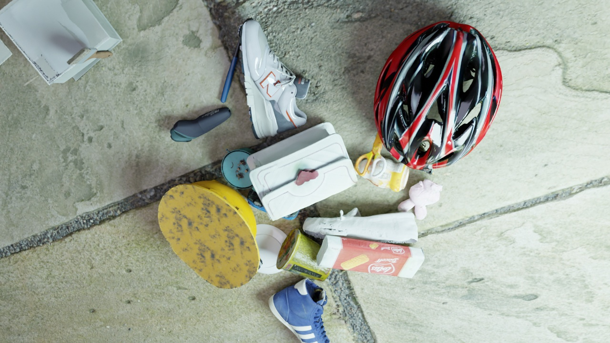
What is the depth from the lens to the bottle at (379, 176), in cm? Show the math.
Edge pixels: (355, 163), (407, 181)
True size across the line of sight ≈ 11.3 cm
Size in the image = √((407 − 355)² + (181 − 163)²) = 55 px
Focal length ≈ 440 px
Distance from the camera = focal length × true size / size in the image = 440 × 11.3 / 55 = 90.4 cm
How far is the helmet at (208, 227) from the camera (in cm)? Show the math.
Edge pixels: (214, 180), (214, 286)
True size across the line of sight ≈ 23.3 cm
Size in the image = 286 − 180 = 106 px
Distance from the camera = focal length × true size / size in the image = 440 × 23.3 / 106 = 96.7 cm
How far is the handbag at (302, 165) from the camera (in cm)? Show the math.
Edge pixels: (253, 189), (346, 148)
True size across the line of sight ≈ 20.5 cm
Size in the image = √((346 − 253)² + (189 − 148)²) = 102 px
Distance from the camera = focal length × true size / size in the image = 440 × 20.5 / 102 = 88.4 cm
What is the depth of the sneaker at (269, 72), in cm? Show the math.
Edge pixels: (253, 19), (268, 136)
True size across the line of sight ≈ 23.5 cm
Size in the image = √((268 − 253)² + (136 − 19)²) = 118 px
Distance from the camera = focal length × true size / size in the image = 440 × 23.5 / 118 = 87.6 cm
